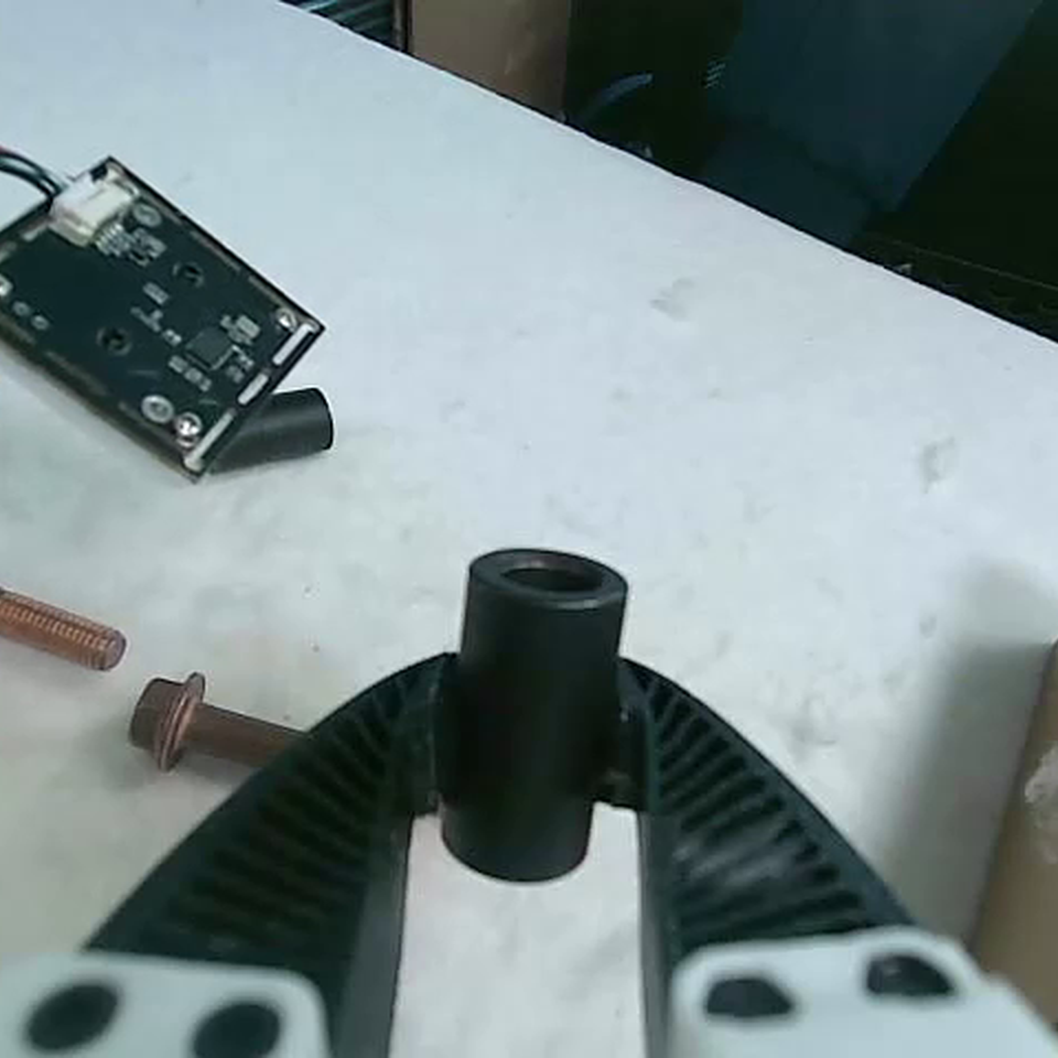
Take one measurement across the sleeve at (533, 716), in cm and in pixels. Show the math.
Actual span ~ 2.3 cm
Endpoints: (437, 716), (629, 716)
Span in the image = 629 - 437 = 192 px
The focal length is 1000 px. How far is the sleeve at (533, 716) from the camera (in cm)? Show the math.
Distance from the camera = focal length * actual span / span in the image = 1000 * 2.3 / 192 = 12.0 cm
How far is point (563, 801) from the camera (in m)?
0.122
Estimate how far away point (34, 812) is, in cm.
19.8
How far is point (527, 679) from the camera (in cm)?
11.8
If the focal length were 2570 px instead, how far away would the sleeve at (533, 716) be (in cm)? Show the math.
Distance from the camera = focal length * actual span / span in the image = 2570 * 2.3 / 192 = 30.8 cm
